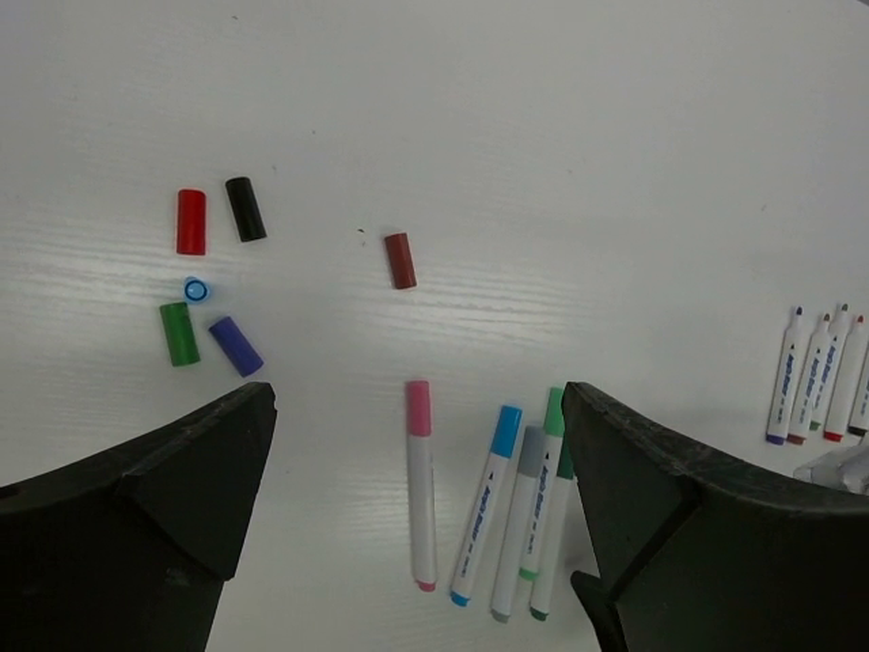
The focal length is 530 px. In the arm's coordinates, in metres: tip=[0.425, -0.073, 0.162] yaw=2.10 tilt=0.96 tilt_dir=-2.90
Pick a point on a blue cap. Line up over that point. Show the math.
Blue cap: pixel (511, 414)
Going straight down, the gripper lands at: (324, 368)
Offset right in the image ≈ 0.113 m
Offset up in the image ≈ -0.031 m
Image right, in the arm's axes = (cos(yaw), sin(yaw)) = (cos(2.10), sin(2.10)) = (-0.505, 0.863)
Image up, in the arm's axes = (-sin(yaw), cos(yaw)) = (-0.863, -0.505)
Move = offset right * image right + offset up * image up = 0.113 * (-0.505, 0.863) + (-0.031) * (-0.863, -0.505) = (-0.030, 0.113) m
Goal = tip + move = (0.425, -0.073) + (-0.030, 0.113) = (0.395, 0.040) m
Length of the move = sqrt((-0.030)^2 + 0.113^2) = 0.117 m
Already lined up (within 0.02 m)? 0.117 >= 0.02, so no
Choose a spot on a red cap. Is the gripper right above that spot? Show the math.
Red cap: pixel (192, 200)
Going straight down, the gripper lands at: (324, 368)
Offset right in the image ≈ -0.065 m
Offset up in the image ≈ 0.082 m
Image right, in the arm's axes = (cos(yaw), sin(yaw)) = (cos(2.10), sin(2.10)) = (-0.505, 0.863)
Image up, in the arm's axes = (-sin(yaw), cos(yaw)) = (-0.863, -0.505)
Move = offset right * image right + offset up * image up = -0.065 * (-0.505, 0.863) + 0.082 * (-0.863, -0.505) = (-0.038, -0.098) m
Goal = tip + move = (0.425, -0.073) + (-0.038, -0.098) = (0.387, -0.171) m
Length of the move = sqrt((-0.038)^2 + (-0.098)^2) = 0.105 m
Lined up (within 0.02 m)? 0.105 >= 0.02, so no
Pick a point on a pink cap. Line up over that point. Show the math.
Pink cap: pixel (417, 387)
Going straight down, the gripper lands at: (324, 368)
Offset right in the image ≈ 0.052 m
Offset up in the image ≈ -0.012 m
Image right, in the arm's axes = (cos(yaw), sin(yaw)) = (cos(2.10), sin(2.10)) = (-0.505, 0.863)
Image up, in the arm's axes = (-sin(yaw), cos(yaw)) = (-0.863, -0.505)
Move = offset right * image right + offset up * image up = 0.052 * (-0.505, 0.863) + (-0.012) * (-0.863, -0.505) = (-0.016, 0.051) m
Goal = tip + move = (0.425, -0.073) + (-0.016, 0.051) = (0.409, -0.022) m
Length of the move = sqrt((-0.016)^2 + 0.051^2) = 0.053 m
Already lined up (within 0.02 m)? 0.053 >= 0.02, so no
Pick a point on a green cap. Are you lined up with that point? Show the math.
Green cap: pixel (553, 427)
Going straight down, the gripper lands at: (324, 368)
Offset right in the image ≈ 0.143 m
Offset up in the image ≈ -0.041 m
Image right, in the arm's axes = (cos(yaw), sin(yaw)) = (cos(2.10), sin(2.10)) = (-0.505, 0.863)
Image up, in the arm's axes = (-sin(yaw), cos(yaw)) = (-0.863, -0.505)
Move = offset right * image right + offset up * image up = 0.143 * (-0.505, 0.863) + (-0.041) * (-0.863, -0.505) = (-0.037, 0.144) m
Goal = tip + move = (0.425, -0.073) + (-0.037, 0.144) = (0.388, 0.071) m
Length of the move = sqrt((-0.037)^2 + 0.144^2) = 0.149 m
Lined up (within 0.02 m)? 0.149 >= 0.02, so no
